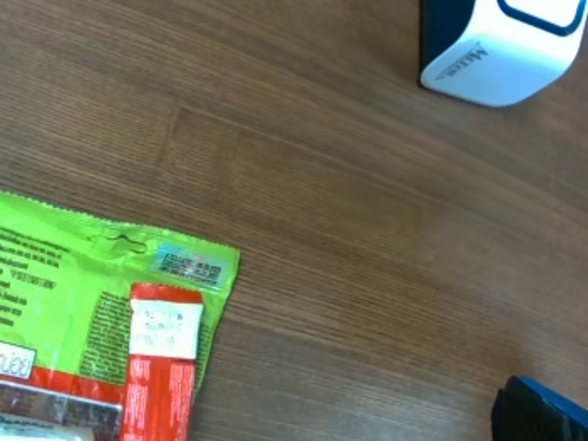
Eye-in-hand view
If the robot turned its wrist camera as little as possible so that the red stick pack at pixel (158, 399) just slipped out of view, would it turn right or left? right
If the robot kept only the right half of the image, would the green packet at pixel (74, 290) still be visible? no
Moving the green packet at pixel (74, 290) away from the photo's centre by pulling: which side is the puller on, left or right? left
If the two vertical halves of the frame changed places, would the red stick pack at pixel (158, 399) be found to the left of the centre line? no
